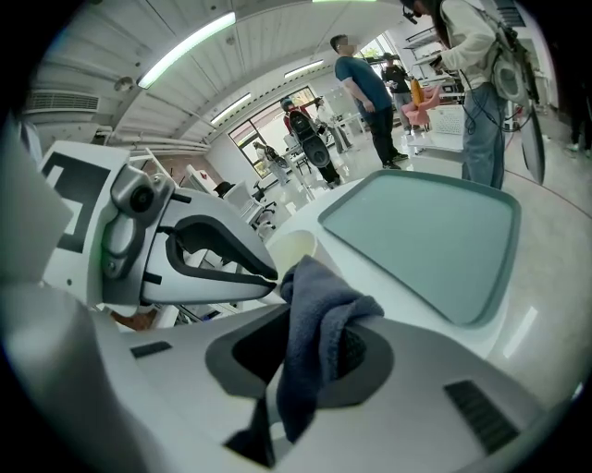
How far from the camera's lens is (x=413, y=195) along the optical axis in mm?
228

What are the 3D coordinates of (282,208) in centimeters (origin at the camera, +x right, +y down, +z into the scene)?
(-34.8, -49.9, 254.4)

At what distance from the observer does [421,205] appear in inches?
7.96

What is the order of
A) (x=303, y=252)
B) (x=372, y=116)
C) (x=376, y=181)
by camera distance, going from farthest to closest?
(x=372, y=116)
(x=376, y=181)
(x=303, y=252)

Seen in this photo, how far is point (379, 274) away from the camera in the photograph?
16.9cm

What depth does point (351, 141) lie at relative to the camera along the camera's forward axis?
3.055 metres

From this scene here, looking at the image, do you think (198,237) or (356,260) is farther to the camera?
(356,260)

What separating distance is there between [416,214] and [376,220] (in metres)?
0.072

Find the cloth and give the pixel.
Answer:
(319,313)

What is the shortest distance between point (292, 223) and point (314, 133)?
161.7 centimetres

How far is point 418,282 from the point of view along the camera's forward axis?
0.132m

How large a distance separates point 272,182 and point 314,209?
13.384ft

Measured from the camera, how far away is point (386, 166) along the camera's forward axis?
59.91 inches

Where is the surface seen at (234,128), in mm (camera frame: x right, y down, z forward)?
(-2088, -3326, 3480)

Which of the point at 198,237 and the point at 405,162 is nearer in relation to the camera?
the point at 198,237

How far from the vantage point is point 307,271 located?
0.111 metres

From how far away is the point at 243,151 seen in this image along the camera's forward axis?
12.680ft

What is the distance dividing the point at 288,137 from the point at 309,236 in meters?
2.536
